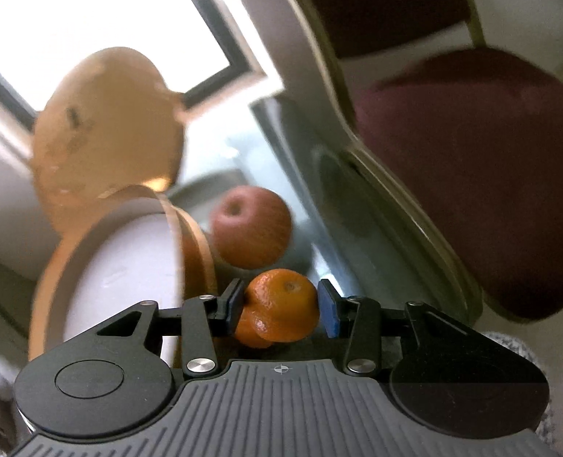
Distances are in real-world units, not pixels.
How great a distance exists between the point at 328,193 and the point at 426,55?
31.4cm

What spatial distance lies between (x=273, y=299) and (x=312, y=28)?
1.167 feet

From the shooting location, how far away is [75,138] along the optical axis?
35.4 centimetres

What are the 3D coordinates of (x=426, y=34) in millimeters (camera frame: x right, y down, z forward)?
(237, -320, 317)

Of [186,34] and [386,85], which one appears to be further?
[186,34]

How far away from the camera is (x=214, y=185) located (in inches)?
15.28

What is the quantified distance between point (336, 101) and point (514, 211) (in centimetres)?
29.3

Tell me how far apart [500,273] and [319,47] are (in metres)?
0.36

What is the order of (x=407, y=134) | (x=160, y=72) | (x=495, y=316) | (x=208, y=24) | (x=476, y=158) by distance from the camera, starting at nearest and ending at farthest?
(x=495, y=316), (x=476, y=158), (x=407, y=134), (x=160, y=72), (x=208, y=24)

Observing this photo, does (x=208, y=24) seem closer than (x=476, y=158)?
No

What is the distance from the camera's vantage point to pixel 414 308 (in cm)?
8.5

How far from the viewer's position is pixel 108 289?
0.33 meters

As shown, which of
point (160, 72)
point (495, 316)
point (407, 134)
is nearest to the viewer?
point (495, 316)

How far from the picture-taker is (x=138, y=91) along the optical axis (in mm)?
336

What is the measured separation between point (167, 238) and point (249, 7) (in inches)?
14.63

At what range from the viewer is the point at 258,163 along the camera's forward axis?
0.38m

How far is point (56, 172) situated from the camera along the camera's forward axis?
1.213 feet

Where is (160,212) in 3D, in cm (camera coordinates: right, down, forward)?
(-16.6, -2.2, 34.8)

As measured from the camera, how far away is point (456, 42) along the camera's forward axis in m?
0.34

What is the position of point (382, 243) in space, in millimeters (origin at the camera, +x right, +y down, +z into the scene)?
(100, 15, 259)

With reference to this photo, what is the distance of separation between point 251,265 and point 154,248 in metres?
0.17

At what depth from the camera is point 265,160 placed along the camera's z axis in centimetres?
37.8

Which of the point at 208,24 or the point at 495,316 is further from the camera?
the point at 208,24
